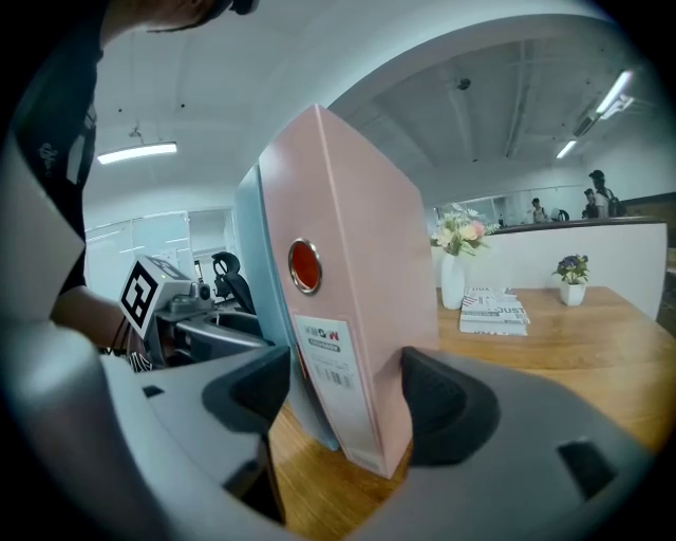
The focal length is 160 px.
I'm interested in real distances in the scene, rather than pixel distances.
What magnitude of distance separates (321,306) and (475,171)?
631.9cm

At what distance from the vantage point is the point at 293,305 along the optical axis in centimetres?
8.5

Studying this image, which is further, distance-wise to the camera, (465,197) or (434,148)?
(465,197)

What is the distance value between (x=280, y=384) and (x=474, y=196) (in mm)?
6271

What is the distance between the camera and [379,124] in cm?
265.1

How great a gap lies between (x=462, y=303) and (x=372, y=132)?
13.213 feet

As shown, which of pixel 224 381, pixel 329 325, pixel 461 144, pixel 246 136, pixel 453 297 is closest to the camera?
pixel 224 381

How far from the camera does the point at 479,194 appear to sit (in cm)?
394.7

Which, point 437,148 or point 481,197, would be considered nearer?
point 437,148

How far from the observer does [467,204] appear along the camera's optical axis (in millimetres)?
4346

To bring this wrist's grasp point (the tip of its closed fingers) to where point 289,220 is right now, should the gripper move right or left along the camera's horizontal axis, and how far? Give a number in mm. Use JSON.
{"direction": "left", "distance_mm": 21}

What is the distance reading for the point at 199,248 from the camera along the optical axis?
3.21m

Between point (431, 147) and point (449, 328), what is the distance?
513.1cm

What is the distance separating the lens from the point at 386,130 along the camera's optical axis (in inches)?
112.91

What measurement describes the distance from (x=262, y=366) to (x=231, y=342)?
6.5 centimetres

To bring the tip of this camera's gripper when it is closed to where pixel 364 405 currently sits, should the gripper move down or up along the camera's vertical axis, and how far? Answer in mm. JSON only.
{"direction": "down", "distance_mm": 18}

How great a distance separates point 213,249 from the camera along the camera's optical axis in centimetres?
354.4

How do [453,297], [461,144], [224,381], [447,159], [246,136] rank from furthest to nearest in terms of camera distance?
1. [447,159]
2. [461,144]
3. [246,136]
4. [453,297]
5. [224,381]

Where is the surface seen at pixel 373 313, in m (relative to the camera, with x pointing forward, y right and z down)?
(0.072, 0.013, 0.021)

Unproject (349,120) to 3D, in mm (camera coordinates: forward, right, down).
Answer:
(2447, 64, -2875)

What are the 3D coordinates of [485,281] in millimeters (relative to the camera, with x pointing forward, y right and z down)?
(536, 579, 55)

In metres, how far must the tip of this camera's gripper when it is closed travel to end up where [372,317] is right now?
0.05

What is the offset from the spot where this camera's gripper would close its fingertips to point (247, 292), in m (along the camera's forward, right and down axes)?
(0.737, -0.569, 0.087)

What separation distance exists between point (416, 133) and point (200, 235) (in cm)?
593.0

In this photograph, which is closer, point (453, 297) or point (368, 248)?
point (368, 248)

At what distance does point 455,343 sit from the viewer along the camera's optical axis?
0.30 metres

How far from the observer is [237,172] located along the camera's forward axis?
273.4 centimetres
